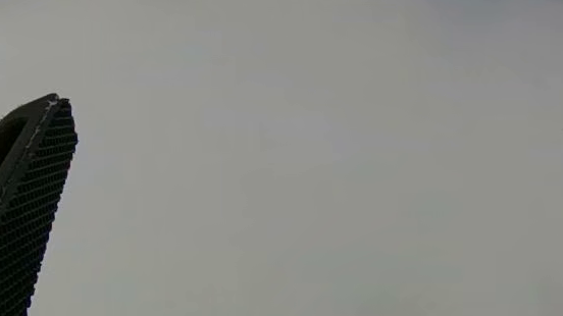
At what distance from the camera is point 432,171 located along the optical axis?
0.324 metres

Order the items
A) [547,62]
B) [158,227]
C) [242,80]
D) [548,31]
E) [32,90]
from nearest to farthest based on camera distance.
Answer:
[158,227]
[32,90]
[242,80]
[547,62]
[548,31]

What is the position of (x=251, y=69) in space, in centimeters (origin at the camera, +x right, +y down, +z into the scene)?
(-1.7, -5.0, 37.3)

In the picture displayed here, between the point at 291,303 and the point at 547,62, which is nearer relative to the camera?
the point at 291,303

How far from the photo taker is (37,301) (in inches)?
9.63

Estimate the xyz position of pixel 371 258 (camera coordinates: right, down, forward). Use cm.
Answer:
(3.7, 4.1, 27.8)

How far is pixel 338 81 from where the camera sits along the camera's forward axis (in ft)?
1.226

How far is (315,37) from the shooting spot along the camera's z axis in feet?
1.338

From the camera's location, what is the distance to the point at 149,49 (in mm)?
378

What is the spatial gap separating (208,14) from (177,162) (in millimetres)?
139

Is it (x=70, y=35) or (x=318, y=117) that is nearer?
(x=318, y=117)

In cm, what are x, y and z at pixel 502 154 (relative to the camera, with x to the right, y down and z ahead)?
(11.3, -0.2, 34.0)

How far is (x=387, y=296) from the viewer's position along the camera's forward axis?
0.264 meters

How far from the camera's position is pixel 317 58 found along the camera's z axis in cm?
39.0

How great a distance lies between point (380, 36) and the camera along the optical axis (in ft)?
1.366

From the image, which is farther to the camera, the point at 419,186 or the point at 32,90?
the point at 32,90

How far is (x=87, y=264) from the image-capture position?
0.260 m

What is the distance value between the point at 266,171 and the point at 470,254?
0.320ft

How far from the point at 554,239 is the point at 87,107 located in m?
0.230

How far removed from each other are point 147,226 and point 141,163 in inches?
1.53

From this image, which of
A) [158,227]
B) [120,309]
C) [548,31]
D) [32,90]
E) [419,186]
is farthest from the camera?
[548,31]

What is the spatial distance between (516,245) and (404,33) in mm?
178

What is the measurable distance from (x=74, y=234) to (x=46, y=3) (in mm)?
193
